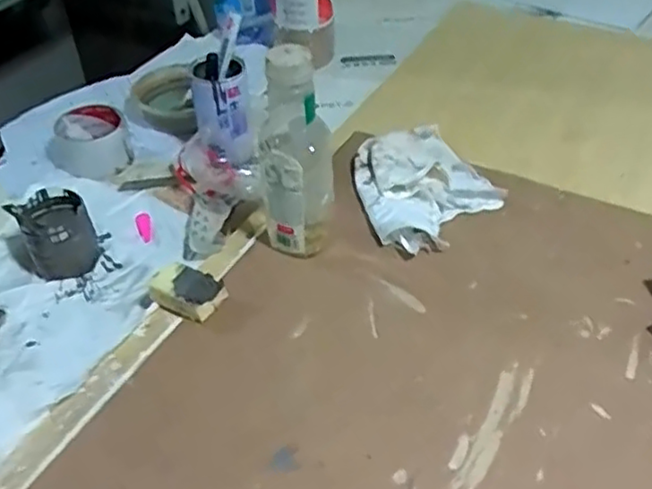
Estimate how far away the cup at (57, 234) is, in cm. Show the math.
Edges: (39, 189), (77, 277)
Physical size ≈ 9.6 cm
Size in pixels = √((77 - 39)² + (277 - 189)²) = 96 px
Focal length ≈ 680 px
Depth = focal length × physical size / size in pixels = 680 × 9.6 / 96 = 68.0 cm
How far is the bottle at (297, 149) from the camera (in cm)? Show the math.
Edges: (291, 43), (298, 256)
Physical size ≈ 19.5 cm
Size in pixels = √((298 - 291)² + (256 - 43)²) = 213 px
Depth = focal length × physical size / size in pixels = 680 × 19.5 / 213 = 62.3 cm
